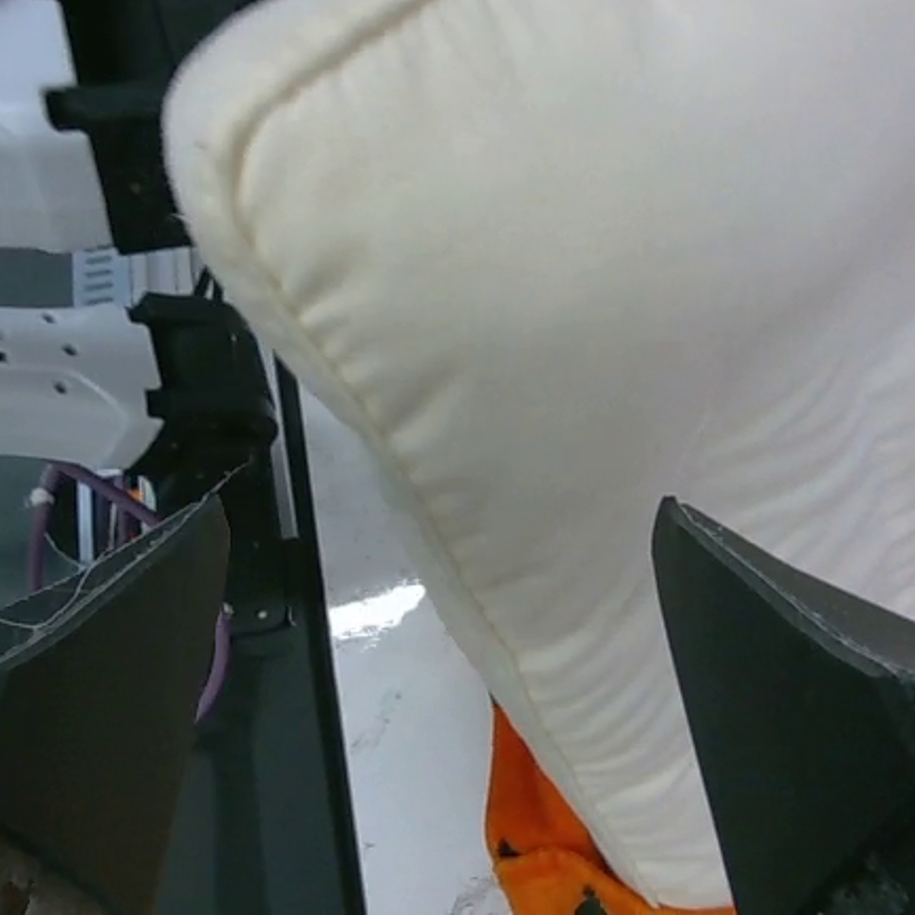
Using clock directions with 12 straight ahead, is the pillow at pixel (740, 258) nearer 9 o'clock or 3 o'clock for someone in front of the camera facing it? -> 9 o'clock
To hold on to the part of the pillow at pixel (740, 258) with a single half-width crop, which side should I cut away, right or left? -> left
